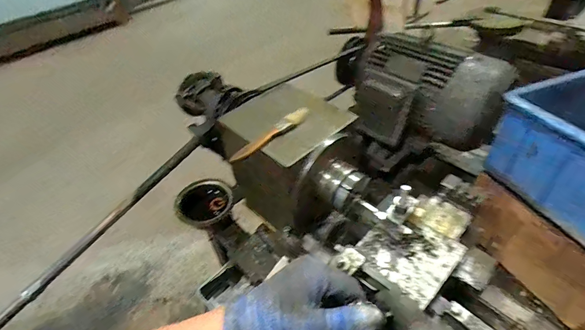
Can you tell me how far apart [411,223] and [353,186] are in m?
0.102

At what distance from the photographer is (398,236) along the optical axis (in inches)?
18.13

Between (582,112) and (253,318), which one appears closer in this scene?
(253,318)

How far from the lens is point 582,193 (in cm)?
44.9

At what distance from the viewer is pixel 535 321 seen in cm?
44.0

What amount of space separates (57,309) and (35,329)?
0.107 meters

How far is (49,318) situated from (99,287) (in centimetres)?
22.4

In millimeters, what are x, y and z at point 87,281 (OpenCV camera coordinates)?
(-908, 514, 1439)

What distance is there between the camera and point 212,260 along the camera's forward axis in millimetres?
1525

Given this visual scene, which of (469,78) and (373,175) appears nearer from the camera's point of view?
(469,78)

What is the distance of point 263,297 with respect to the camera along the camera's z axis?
273mm

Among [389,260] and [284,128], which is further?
[284,128]

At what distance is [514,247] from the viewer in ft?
1.868

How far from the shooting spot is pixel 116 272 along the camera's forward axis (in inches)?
58.81

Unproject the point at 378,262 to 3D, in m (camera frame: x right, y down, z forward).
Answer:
(0.117, 0.132, 0.440)

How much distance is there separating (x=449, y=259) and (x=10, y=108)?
2.163 feet

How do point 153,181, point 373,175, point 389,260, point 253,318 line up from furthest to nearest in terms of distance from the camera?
point 373,175, point 153,181, point 389,260, point 253,318

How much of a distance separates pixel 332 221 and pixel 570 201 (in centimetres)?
36.0

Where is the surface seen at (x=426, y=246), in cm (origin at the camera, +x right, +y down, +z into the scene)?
(18.7, 11.3, 45.3)

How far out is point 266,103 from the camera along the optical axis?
0.651 meters

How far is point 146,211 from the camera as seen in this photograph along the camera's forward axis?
142.5 centimetres

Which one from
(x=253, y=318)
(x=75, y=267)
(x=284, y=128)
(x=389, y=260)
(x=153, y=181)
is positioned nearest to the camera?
(x=253, y=318)

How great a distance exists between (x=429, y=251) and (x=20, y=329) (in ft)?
5.649
